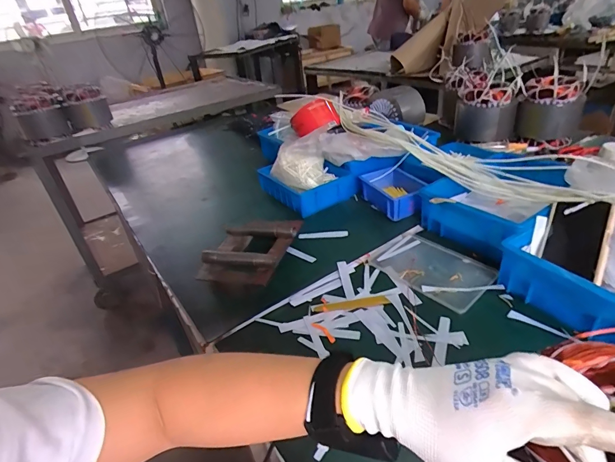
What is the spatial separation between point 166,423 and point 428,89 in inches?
64.62

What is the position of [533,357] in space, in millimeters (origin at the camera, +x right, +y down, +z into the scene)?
(157, 88, 255)

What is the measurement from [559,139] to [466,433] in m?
1.038

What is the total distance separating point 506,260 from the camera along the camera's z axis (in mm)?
547

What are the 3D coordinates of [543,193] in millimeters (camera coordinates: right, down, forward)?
(394, -63, 614)

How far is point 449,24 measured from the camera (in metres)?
1.510

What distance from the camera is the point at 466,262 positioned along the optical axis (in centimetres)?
63.4

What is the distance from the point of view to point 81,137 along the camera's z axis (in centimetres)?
147.4

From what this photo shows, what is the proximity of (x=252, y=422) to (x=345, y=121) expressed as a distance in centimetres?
87.9

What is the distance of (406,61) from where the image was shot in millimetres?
1589

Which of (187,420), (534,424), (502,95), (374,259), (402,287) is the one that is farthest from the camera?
(502,95)

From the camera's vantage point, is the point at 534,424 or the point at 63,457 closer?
the point at 534,424

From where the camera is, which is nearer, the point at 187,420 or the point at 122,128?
the point at 187,420

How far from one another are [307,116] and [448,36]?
3.041 ft

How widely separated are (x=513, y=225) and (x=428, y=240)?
15.5cm

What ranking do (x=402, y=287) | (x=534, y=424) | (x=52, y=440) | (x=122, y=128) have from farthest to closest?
(x=122, y=128) > (x=402, y=287) > (x=52, y=440) > (x=534, y=424)

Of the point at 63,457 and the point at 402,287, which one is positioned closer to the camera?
the point at 63,457

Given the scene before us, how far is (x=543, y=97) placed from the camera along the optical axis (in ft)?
3.115

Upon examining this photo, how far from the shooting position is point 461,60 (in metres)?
1.157

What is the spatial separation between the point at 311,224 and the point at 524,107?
704mm

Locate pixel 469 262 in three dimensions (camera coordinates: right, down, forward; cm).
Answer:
(27.9, 5.5, 63.3)

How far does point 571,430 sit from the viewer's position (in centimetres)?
19.6

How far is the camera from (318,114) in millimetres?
1027
